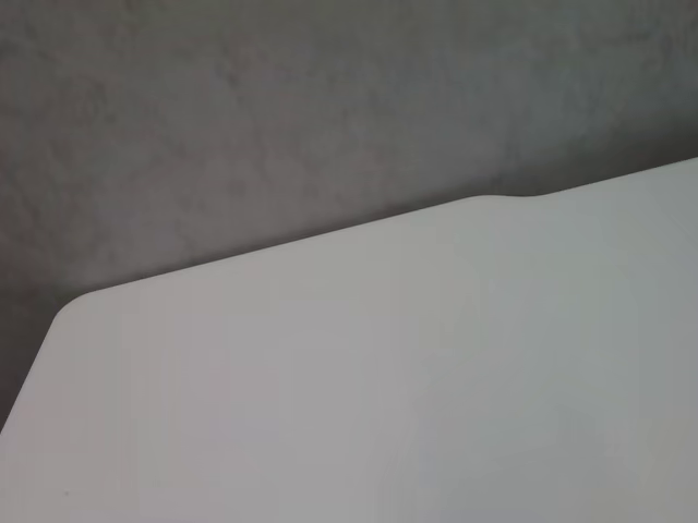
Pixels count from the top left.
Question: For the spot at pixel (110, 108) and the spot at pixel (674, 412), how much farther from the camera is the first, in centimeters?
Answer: 17.3 cm

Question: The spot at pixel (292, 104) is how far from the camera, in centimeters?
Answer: 53.2 cm

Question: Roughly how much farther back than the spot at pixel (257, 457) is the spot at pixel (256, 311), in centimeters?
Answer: 12.0 cm

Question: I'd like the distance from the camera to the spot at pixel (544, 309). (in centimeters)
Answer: 44.9 cm

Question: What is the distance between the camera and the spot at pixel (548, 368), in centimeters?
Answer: 40.9 cm

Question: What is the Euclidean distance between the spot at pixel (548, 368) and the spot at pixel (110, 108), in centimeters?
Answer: 38.4 cm

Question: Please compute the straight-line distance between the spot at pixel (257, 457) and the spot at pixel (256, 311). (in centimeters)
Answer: 14.7 cm

